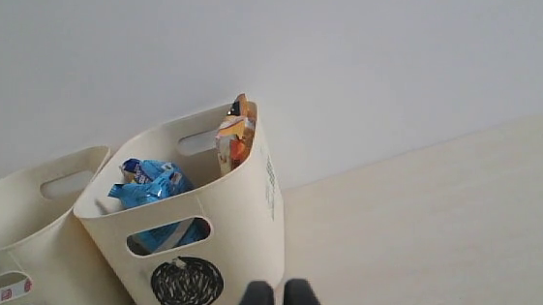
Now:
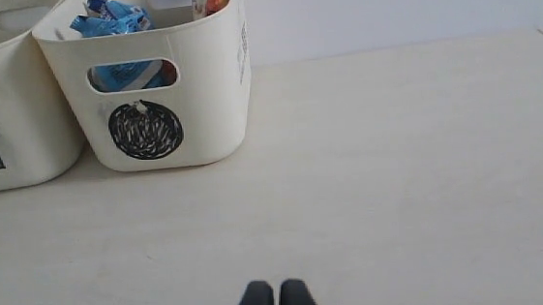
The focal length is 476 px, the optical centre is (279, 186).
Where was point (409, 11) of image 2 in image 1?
[426, 115]
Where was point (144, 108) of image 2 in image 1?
[183, 264]
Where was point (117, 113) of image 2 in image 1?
[158, 273]
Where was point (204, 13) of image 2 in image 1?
[229, 163]
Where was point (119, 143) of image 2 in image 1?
[163, 300]
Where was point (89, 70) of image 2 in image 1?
[128, 237]
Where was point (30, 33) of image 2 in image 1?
[72, 212]
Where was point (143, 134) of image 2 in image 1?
[185, 287]
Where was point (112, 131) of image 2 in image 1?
[155, 289]
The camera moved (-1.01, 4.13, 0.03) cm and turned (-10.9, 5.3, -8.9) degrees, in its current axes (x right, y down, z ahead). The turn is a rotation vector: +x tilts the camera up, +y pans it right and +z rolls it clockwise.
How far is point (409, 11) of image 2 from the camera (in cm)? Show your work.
Match in image 1: (426, 115)
Lens distortion: small
With the camera's turn undone = (426, 115) rotated by (10.9, -5.3, 8.9) degrees = (401, 43)
Disparity in y = 43 − 11 = 32 px
Pixels from centre = 43 − 186 = -143 px
Depth = (focal length × move down − pixels from centre × move ahead) ÷ disparity = (476 × 4.13 − (-143) × 0.03) ÷ 32 = (1965.88 − (-4.29)) ÷ 32 = 1970.17 ÷ 32 = 61.6 cm
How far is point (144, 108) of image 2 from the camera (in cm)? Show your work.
Match in image 1: (183, 264)
Lens distortion: small
With the camera's turn undone = (183, 264) rotated by (10.9, -5.3, 8.9) degrees = (133, 154)
Disparity in y = 154 − 108 = 46 px
Pixels from centre = 154 − 186 = -32 px
Depth = (focal length × move down − pixels from centre × move ahead) ÷ disparity = (476 × 4.13 − (-32) × 0.03) ÷ 46 = (1965.88 − (-0.96)) ÷ 46 = 1966.84 ÷ 46 = 42.8 cm
